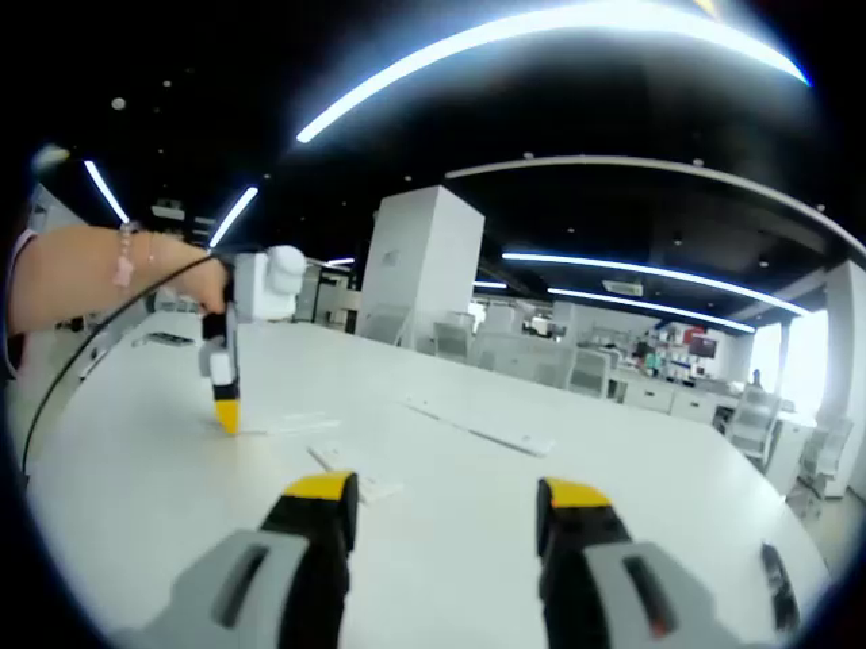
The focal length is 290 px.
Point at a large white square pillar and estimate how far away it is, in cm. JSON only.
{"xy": [425, 246], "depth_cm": 272.9}
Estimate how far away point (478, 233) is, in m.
3.37
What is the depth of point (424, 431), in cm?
37.2
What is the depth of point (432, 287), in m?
2.85
